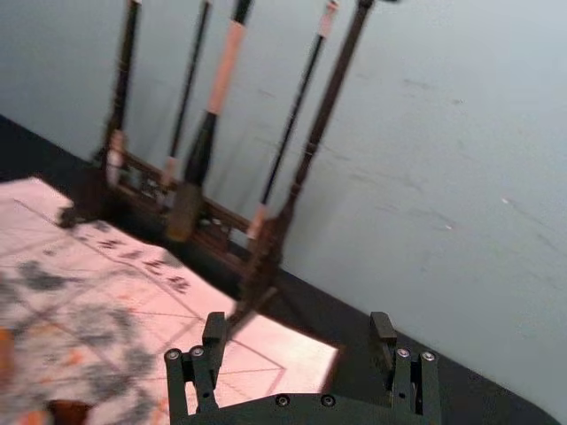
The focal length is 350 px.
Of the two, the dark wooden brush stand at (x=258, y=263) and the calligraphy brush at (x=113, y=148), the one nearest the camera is the dark wooden brush stand.
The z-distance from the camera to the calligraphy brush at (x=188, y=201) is 14.0 in.
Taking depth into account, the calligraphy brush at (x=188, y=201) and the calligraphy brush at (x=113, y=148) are 5.2 in apart.
